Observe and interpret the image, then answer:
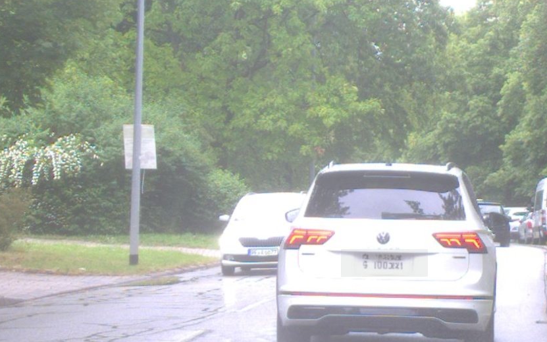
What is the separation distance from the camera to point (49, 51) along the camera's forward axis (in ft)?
133

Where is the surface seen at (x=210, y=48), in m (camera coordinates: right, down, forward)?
(-2.03, -3.94, 73.13)

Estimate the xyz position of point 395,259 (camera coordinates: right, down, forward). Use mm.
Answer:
(953, 690, 17642)

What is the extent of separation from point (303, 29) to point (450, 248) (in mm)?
51198

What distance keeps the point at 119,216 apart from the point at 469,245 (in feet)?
134

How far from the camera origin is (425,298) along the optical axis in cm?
1753

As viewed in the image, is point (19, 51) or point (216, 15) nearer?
point (19, 51)

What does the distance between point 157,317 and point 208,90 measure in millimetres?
46956

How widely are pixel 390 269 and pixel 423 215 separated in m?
0.50

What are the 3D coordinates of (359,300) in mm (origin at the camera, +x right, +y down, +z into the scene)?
(666, 1005, 17612)

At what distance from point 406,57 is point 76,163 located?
2020 cm

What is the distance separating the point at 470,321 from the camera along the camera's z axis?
57.3 feet

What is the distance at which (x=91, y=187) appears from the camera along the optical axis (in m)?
57.3

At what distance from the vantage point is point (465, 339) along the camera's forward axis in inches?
715

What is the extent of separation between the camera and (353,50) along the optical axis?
80.0 m

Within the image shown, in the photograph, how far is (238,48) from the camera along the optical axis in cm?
6952

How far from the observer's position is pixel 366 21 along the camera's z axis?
71188 mm

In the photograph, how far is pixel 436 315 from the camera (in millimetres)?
17477

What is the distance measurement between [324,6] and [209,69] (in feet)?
22.2
